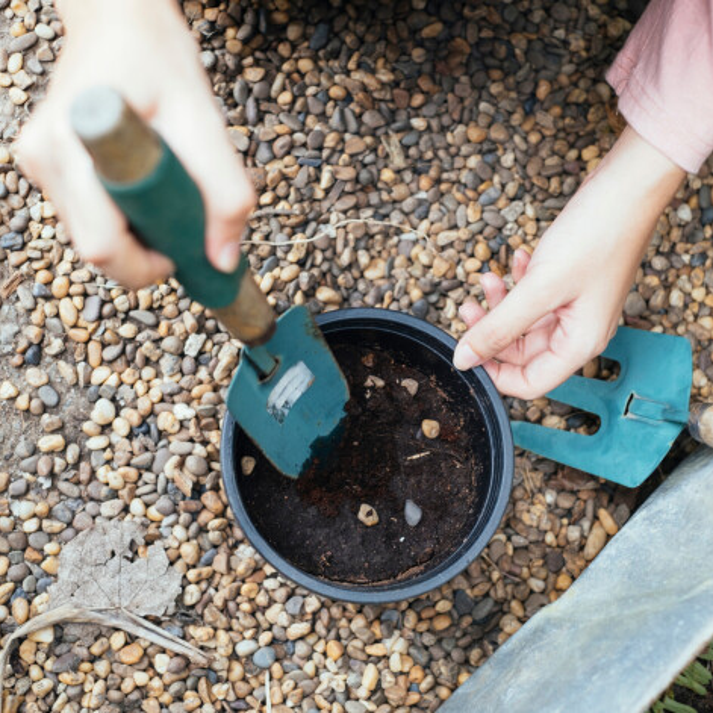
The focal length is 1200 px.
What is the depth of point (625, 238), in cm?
71.2
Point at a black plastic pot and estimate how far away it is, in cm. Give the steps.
Pixel: (468, 397)
Edges: (338, 597), (447, 336)
Apparent size = sqrt((447 - 338)^2 + (597 - 336)^2) = 283 px
Physical size ≈ 18.5 cm
Distance = focal length * physical size / apparent size = 1200 * 18.5 / 283 = 78.4 cm
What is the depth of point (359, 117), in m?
0.902
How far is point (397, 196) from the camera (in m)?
0.895
